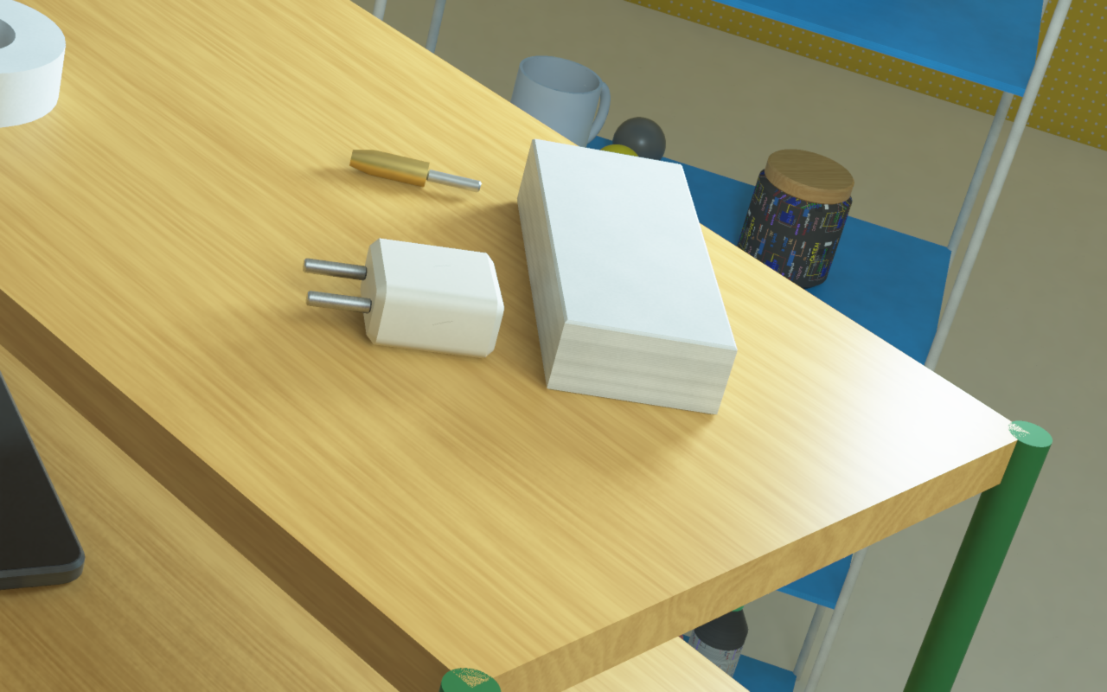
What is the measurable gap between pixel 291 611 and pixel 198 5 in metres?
0.226

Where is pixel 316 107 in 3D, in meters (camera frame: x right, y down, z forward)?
(-0.082, -0.082, 0.780)

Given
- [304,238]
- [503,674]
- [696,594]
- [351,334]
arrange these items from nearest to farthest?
1. [503,674]
2. [696,594]
3. [351,334]
4. [304,238]

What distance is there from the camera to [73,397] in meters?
0.618

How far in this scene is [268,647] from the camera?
0.763 m

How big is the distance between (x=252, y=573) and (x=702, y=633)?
159.1cm

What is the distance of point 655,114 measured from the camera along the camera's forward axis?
373.6 centimetres

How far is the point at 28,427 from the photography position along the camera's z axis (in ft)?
2.755

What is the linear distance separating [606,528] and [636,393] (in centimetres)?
6.8

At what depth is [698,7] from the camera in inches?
162.53

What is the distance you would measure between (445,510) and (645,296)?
4.35 inches

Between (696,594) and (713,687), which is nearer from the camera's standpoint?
(696,594)

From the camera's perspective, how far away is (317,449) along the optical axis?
0.599 meters

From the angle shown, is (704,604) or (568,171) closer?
(704,604)

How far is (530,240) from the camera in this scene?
28.21 inches

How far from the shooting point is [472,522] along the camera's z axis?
58.7 cm

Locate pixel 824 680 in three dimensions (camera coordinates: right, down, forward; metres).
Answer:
(0.299, 0.368, 2.496)

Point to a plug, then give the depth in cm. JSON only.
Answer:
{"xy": [406, 169], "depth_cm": 74.1}
